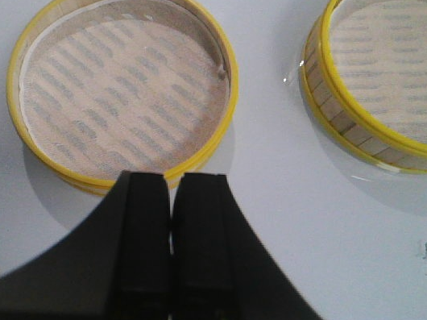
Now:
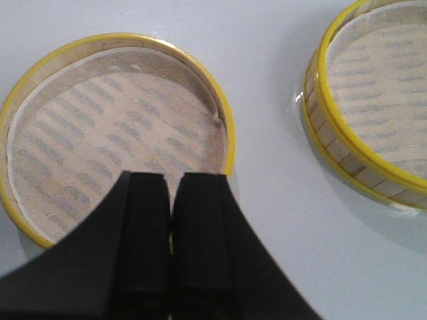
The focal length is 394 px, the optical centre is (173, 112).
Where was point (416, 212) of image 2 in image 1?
[397, 170]
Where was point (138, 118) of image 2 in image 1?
[147, 64]
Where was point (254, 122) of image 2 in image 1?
[254, 79]
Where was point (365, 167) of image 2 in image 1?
[354, 125]
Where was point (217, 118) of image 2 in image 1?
[221, 70]
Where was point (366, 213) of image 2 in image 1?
[349, 169]
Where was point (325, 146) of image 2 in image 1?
[319, 104]
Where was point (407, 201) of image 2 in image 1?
[388, 159]
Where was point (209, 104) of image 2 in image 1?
[215, 56]
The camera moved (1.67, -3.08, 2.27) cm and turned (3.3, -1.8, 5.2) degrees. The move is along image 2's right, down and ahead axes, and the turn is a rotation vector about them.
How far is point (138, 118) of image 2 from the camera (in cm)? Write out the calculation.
In image 1: (147, 64)
Lens distortion: small
With the camera's turn undone = (147, 64) rotated by (-3.3, 1.8, -5.2) degrees = (156, 89)
Disparity in y = 89 - 118 = -29 px
Pixels from centre = 89 - 112 = -23 px
Depth = (focal length * move down - pixels from centre * move ahead) / disparity = (394 * (-3.08) - (-23) * 2.27) / (-29) = (-1213.52 - (-52.21)) / (-29) = -1161.31 / (-29) = 40.0 cm
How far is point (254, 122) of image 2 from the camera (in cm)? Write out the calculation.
In image 1: (254, 79)
Lens distortion: small
With the camera's turn undone = (254, 79) rotated by (-3.3, 1.8, -5.2) degrees = (264, 94)
Disparity in y = 94 - 122 = -28 px
Pixels from centre = 94 - 112 = -18 px
Depth = (focal length * move down - pixels from centre * move ahead) / disparity = (394 * (-3.08) - (-18) * 2.27) / (-28) = (-1213.52 - (-40.86)) / (-28) = -1172.66 / (-28) = 41.9 cm
